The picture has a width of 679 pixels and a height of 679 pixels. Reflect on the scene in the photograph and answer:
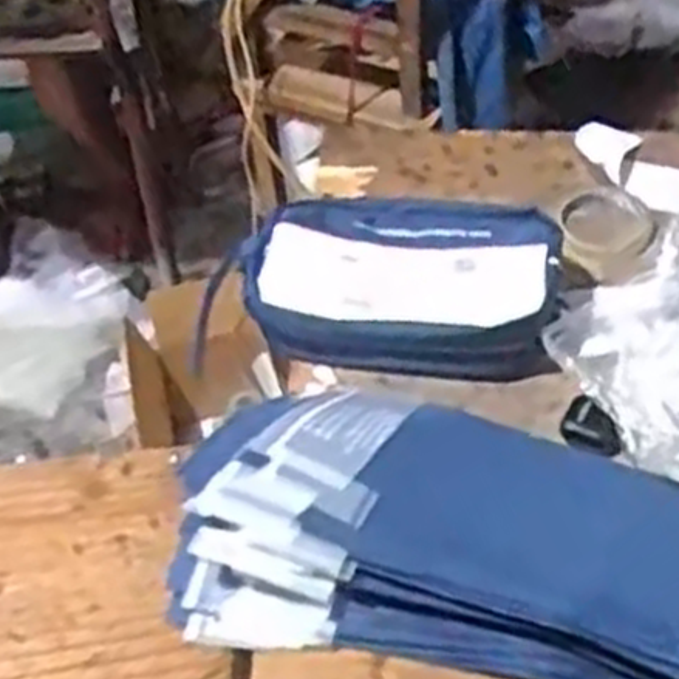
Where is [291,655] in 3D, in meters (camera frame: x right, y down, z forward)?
(-0.028, 0.204, 0.804)

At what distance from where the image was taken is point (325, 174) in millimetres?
1146

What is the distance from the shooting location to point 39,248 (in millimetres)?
2350

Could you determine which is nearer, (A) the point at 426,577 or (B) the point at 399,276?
(A) the point at 426,577

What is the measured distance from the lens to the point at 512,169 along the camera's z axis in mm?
1140

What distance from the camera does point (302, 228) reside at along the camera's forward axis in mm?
991

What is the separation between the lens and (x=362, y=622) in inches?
31.40

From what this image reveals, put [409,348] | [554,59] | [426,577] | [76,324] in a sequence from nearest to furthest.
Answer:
[426,577]
[409,348]
[76,324]
[554,59]

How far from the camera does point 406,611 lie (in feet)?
2.591

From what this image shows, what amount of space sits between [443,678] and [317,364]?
0.282 metres

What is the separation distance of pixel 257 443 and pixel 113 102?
1.912 meters

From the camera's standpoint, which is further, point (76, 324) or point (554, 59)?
point (554, 59)

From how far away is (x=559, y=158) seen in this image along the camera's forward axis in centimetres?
113.8

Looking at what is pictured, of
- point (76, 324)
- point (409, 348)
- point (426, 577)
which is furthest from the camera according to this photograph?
point (76, 324)

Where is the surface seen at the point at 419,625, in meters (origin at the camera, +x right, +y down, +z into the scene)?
(0.054, 0.185, 0.792)

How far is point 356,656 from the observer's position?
79.9 centimetres

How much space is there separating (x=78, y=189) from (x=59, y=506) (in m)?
1.714

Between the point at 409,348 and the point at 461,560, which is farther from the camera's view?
the point at 409,348

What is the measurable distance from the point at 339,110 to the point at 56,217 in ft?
3.464

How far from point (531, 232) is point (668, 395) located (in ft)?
0.614

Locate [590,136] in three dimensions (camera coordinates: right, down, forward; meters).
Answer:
(0.249, -0.202, 1.154)

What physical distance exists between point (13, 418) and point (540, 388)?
4.297 ft

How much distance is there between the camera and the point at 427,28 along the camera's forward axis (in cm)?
161.2
